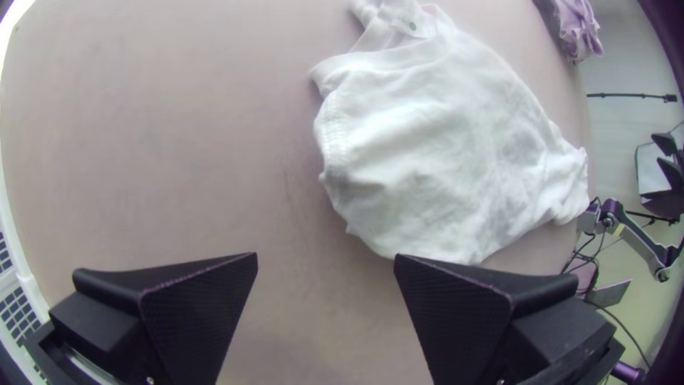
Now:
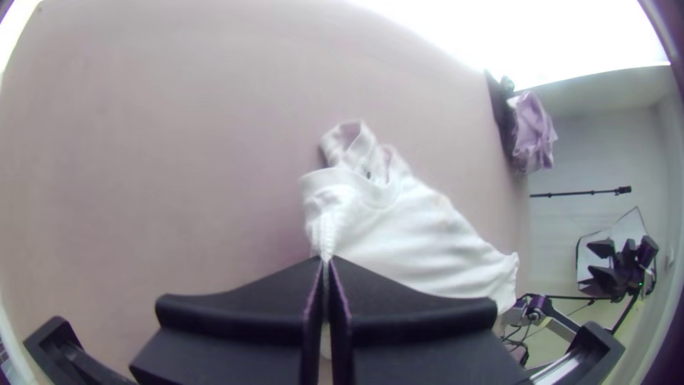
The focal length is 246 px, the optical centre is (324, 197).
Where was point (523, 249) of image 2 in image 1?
[587, 147]
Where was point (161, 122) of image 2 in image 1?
[162, 30]
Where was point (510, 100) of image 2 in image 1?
out of view
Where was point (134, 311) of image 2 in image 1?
[161, 239]
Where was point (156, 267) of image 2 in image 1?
[178, 176]
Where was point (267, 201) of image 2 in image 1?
[297, 70]
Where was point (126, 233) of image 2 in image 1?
[140, 149]
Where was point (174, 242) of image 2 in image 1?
[195, 140]
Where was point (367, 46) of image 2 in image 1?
out of view
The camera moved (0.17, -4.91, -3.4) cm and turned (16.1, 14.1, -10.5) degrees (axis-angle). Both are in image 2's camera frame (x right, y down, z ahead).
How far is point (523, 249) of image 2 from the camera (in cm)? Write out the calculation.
Same point in image 1: (587, 147)
Lens distortion: too large to triangulate
Estimated depth ≈ 58.9 cm
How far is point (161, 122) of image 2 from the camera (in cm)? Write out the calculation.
Same point in image 1: (162, 30)
Lens distortion: too large to triangulate
Estimated depth ≈ 15.0 cm
